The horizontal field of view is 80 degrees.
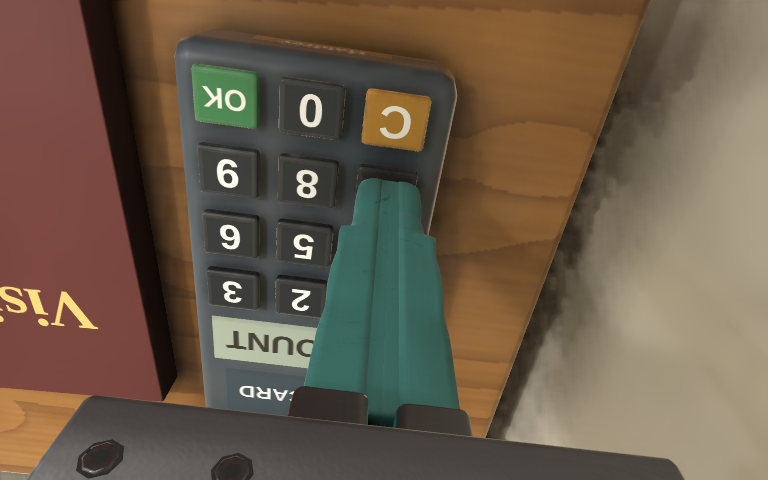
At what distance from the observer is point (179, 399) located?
286mm

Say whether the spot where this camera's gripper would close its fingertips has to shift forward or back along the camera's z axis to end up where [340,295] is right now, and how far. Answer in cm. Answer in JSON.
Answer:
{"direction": "back", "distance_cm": 6.6}

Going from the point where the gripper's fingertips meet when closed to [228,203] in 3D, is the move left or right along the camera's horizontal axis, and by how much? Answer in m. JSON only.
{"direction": "left", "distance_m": 0.062}

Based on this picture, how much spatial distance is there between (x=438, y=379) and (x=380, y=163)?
101 millimetres

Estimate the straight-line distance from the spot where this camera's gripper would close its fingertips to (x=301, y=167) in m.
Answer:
0.033

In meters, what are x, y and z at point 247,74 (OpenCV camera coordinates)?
(-0.045, -0.054, 0.151)

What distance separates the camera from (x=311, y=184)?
0.554 feet

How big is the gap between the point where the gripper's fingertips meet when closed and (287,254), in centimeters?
4.8

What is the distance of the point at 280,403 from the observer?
0.235 metres

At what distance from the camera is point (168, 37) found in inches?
7.13

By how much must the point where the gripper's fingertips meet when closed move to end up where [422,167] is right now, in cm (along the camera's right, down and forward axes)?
(1.3, -1.3, 0.2)

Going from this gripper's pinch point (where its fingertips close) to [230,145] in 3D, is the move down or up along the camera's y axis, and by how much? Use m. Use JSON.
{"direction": "up", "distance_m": 0.020}

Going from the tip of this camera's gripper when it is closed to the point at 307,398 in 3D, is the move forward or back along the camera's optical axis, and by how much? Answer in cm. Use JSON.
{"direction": "back", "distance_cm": 9.4}

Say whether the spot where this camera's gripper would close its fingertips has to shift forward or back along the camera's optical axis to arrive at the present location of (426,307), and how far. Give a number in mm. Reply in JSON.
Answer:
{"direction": "back", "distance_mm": 65}

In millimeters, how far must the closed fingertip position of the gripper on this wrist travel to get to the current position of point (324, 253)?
35

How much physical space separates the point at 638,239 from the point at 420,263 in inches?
5.74

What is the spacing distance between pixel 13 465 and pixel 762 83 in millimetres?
474

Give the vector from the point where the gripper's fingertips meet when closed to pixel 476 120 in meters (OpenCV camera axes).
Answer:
(0.038, -0.036, 0.027)

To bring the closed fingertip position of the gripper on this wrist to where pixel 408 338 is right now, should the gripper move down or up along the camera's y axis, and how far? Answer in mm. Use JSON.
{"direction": "down", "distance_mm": 34}

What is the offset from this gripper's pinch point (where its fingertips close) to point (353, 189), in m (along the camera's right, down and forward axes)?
(-0.013, -0.005, 0.007)
